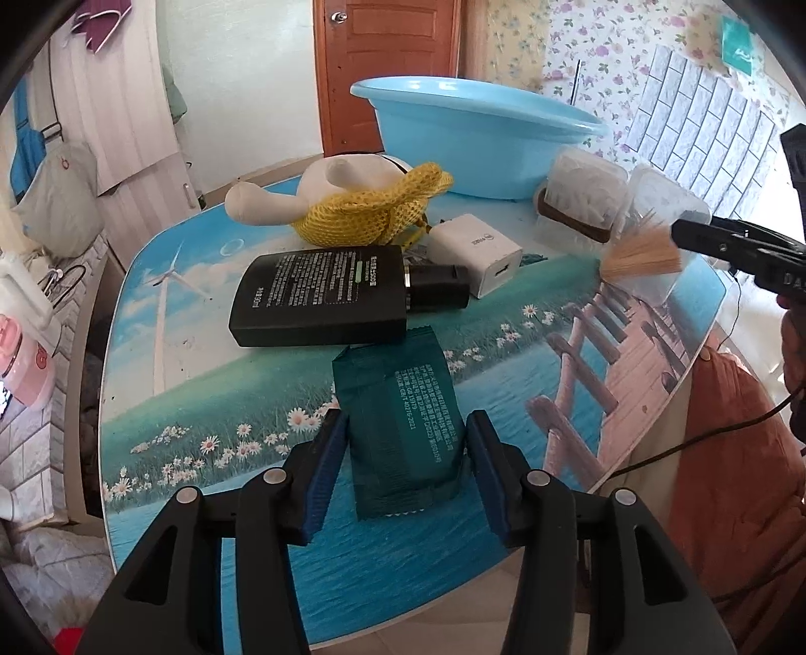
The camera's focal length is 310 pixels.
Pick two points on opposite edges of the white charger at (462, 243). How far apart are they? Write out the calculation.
Real size ≈ 5.3 cm
Endpoints: (438, 223), (507, 280)
Size in pixels = √((507 - 438)² + (280 - 223)²) = 89 px
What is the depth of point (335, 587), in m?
0.09
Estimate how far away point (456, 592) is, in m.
0.09
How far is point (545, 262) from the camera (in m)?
0.20
